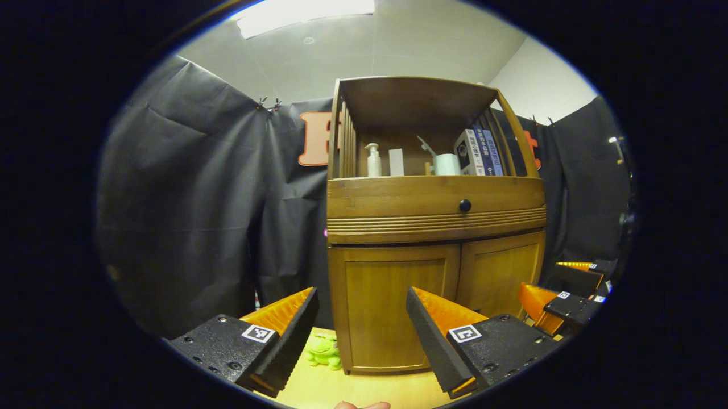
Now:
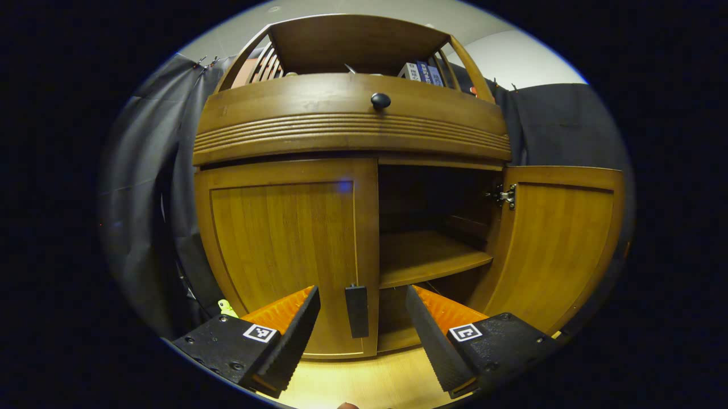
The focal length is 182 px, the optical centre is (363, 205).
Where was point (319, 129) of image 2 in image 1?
[427, 227]
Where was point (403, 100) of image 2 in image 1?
[477, 199]
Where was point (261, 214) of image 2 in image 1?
[385, 279]
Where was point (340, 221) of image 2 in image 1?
[436, 281]
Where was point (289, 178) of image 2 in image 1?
[408, 257]
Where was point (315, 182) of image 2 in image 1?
[423, 260]
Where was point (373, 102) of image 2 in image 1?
[460, 207]
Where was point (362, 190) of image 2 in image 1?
[451, 263]
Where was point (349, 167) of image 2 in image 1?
[444, 250]
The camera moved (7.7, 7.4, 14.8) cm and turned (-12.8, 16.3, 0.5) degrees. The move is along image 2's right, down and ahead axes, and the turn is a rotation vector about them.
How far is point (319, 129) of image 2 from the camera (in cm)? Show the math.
Same point in image 1: (427, 227)
Lens distortion: too large to triangulate
Depth ≈ 19.8 cm
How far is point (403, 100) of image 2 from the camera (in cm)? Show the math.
Same point in image 1: (477, 199)
Lens distortion: too large to triangulate
Depth ≈ 20.9 cm
